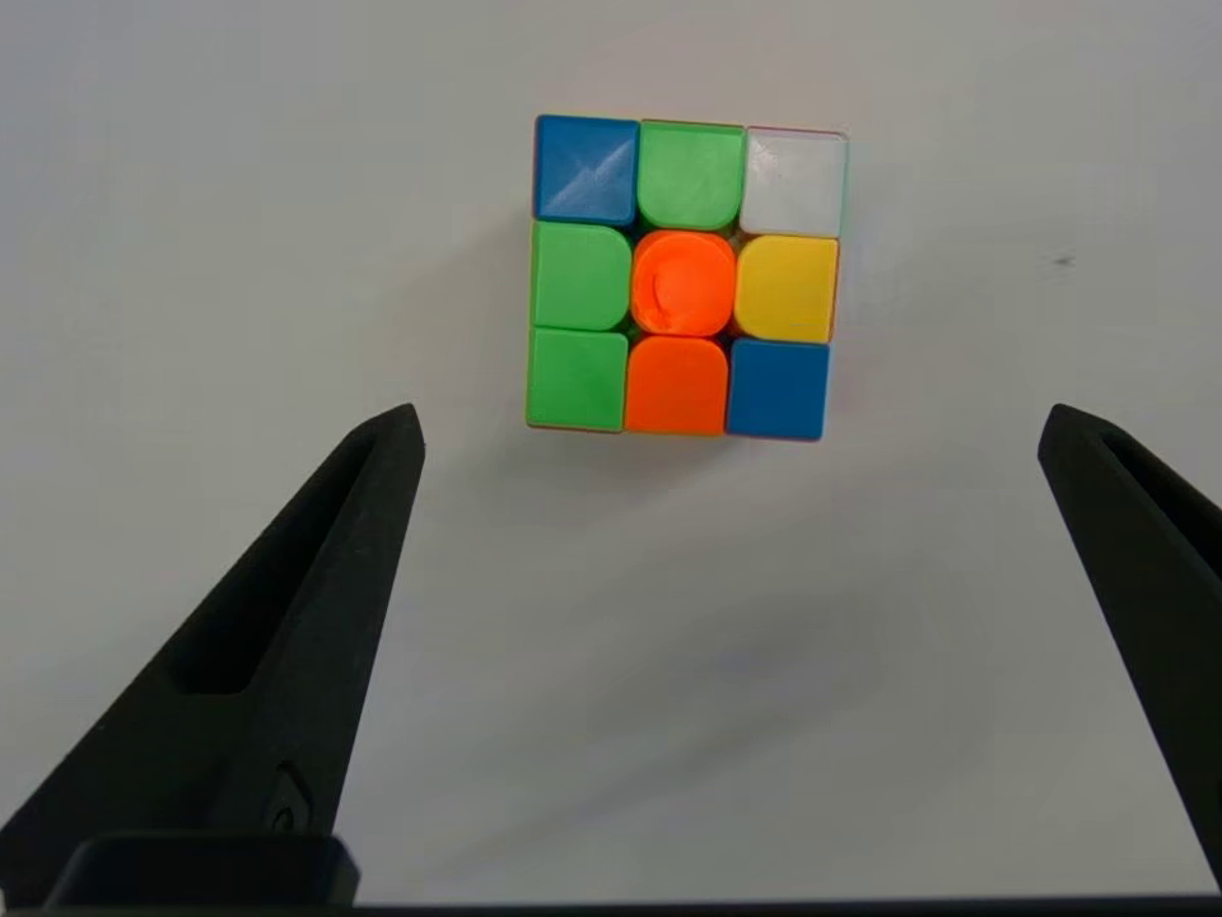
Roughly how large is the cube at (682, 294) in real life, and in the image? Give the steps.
True size ≈ 5.5 cm
Edge pixels: (675, 433), (692, 123)
Apparent size = √((692 - 675)² + (433 - 123)²) = 310 px
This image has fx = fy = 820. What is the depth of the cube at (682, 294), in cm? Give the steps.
Distance = focal length · true size / apparent size = 820 · 5.5 / 310 = 14.5 cm
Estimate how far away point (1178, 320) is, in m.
0.208
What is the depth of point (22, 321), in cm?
20.3
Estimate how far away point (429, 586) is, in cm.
21.7
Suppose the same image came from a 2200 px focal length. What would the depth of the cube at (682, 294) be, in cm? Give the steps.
Distance = focal length · true size / apparent size = 2200 · 5.5 / 310 = 39.0 cm
